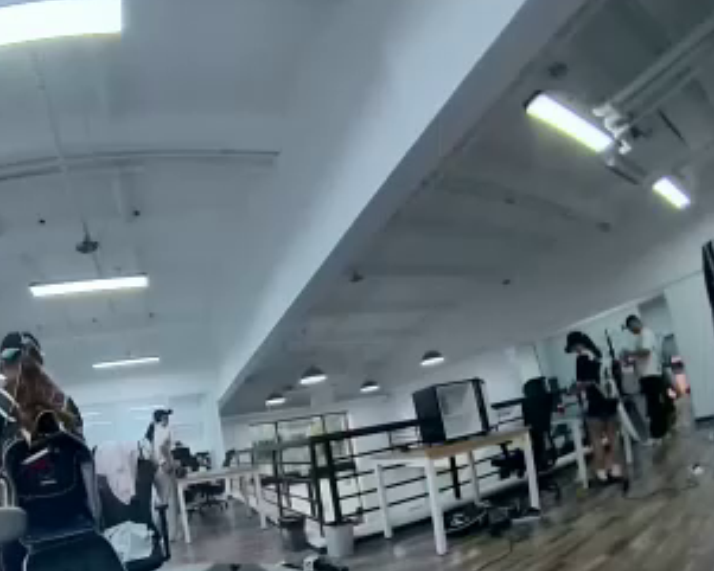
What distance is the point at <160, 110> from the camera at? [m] 2.506 metres
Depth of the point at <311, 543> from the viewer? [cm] 262.0 centimetres
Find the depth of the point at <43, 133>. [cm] 209.4 centimetres
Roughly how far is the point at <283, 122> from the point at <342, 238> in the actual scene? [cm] 139.5 centimetres
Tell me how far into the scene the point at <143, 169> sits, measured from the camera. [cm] 290.0 centimetres
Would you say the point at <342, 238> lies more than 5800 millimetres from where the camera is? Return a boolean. false
